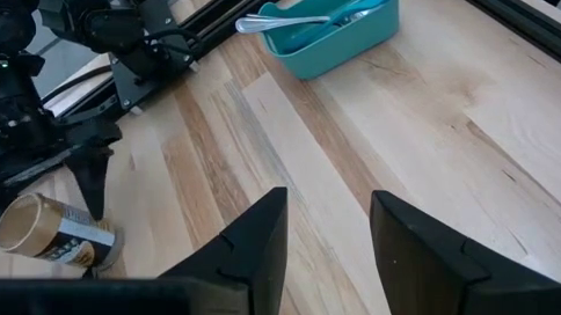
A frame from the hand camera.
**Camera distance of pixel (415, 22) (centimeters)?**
42

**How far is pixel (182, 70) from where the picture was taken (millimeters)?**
534

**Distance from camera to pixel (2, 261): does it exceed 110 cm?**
no

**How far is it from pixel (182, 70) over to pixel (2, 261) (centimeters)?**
36

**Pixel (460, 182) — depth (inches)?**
13

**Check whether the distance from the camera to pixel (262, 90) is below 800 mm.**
yes

